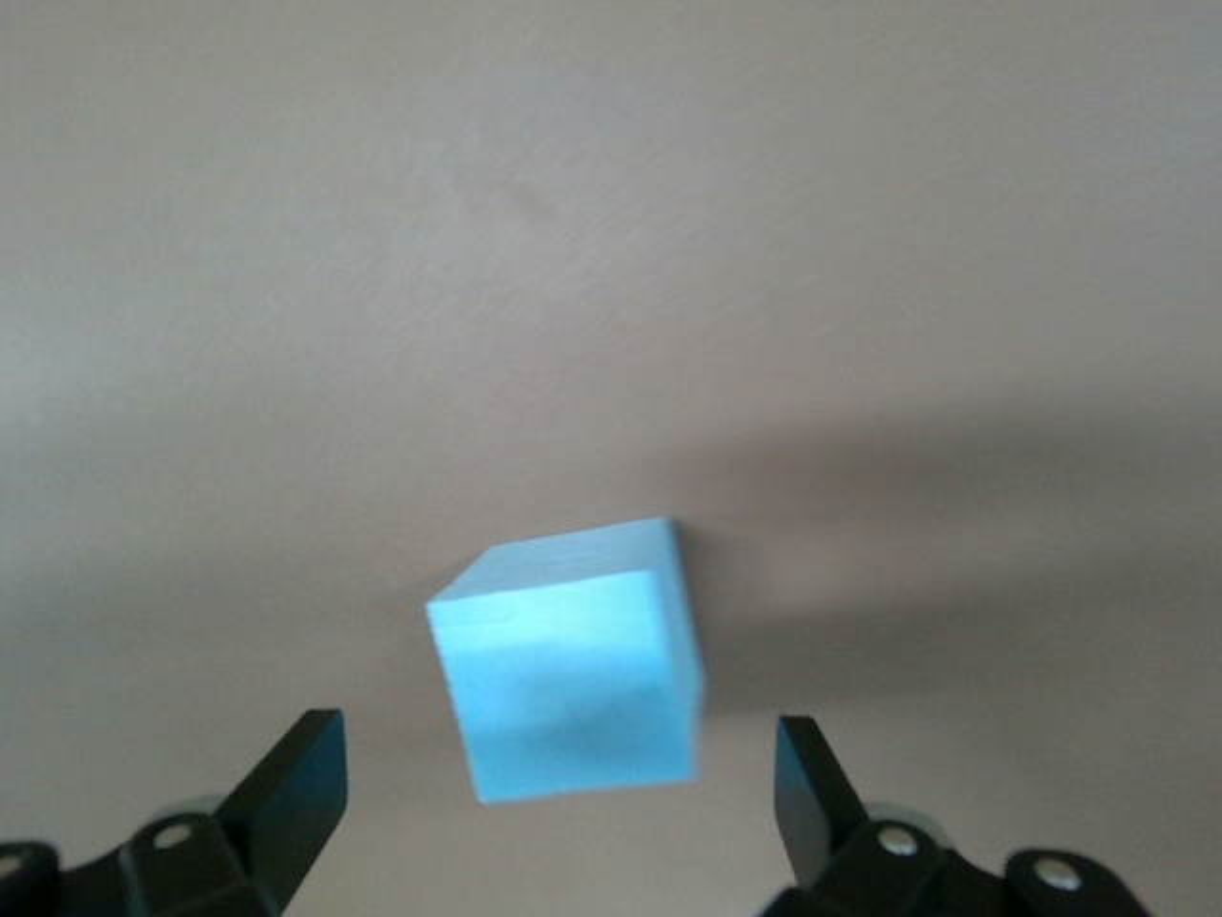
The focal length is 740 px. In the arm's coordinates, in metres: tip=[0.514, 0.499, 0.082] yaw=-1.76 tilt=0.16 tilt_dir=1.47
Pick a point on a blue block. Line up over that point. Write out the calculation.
Blue block: at (562, 631)
Spot straight below the gripper: (588, 683)
Gap right in the image ≈ -0.007 m
Gap up in the image ≈ 0.014 m
Image right, in the arm's axes = (cos(yaw), sin(yaw)) = (cos(-1.76), sin(-1.76)) = (-0.188, -0.982)
Image up, in the arm's axes = (-sin(yaw), cos(yaw)) = (0.982, -0.188)
Move = gap right × image right + gap up × image up = -0.007 × (-0.188, -0.982) + 0.014 × (0.982, -0.188) = (0.015, 0.004) m
Target = tip + move = (0.514, 0.499) + (0.015, 0.004) = (0.529, 0.503) m
Length of the move = √(0.015² + 0.004²) = 0.016 m
Lined up already (within 0.02 m)? 0.016 < 0.02, so yes
